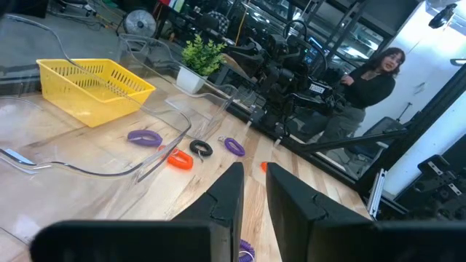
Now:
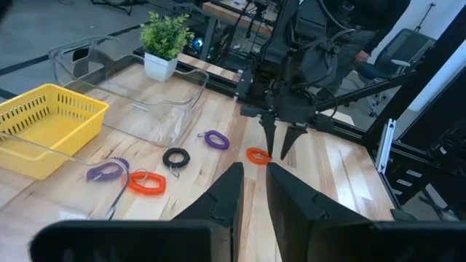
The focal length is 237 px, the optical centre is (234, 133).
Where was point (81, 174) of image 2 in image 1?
[123, 134]
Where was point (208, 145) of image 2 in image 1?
[227, 148]
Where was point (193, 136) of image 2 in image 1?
[214, 139]
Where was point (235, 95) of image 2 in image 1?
[250, 120]
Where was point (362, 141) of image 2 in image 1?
[355, 187]
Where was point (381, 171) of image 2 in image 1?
[373, 214]
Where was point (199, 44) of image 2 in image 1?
hidden
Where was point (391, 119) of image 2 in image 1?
[383, 169]
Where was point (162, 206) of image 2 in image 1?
[188, 179]
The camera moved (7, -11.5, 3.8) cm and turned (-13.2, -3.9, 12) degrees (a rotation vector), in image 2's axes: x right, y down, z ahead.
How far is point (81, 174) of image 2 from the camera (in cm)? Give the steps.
Same point in image 1: (123, 134)
Lens distortion: small
Corrected for the turn = (123, 134) rotated by (13.2, 3.9, -12) degrees = (138, 101)
Disparity in y = 101 - 174 = -73 px
Pixels from centre = 101 - 133 = -32 px
Depth = (focal length * move down - pixels from centre * move ahead) / disparity = (237 * (-11.5) - (-32) * 3.8) / (-73) = (-2725.5 - (-121.6)) / (-73) = -2603.9 / (-73) = 35.7 cm
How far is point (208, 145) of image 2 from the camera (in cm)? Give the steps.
Same point in image 1: (227, 148)
Lens distortion: small
Corrected for the turn = (227, 148) rotated by (13.2, 3.9, -12) degrees = (241, 93)
Disparity in y = 93 - 145 = -52 px
Pixels from centre = 93 - 133 = -40 px
Depth = (focal length * move down - pixels from centre * move ahead) / disparity = (237 * (-11.5) - (-40) * 3.8) / (-52) = (-2725.5 - (-152)) / (-52) = -2573.5 / (-52) = 49.5 cm
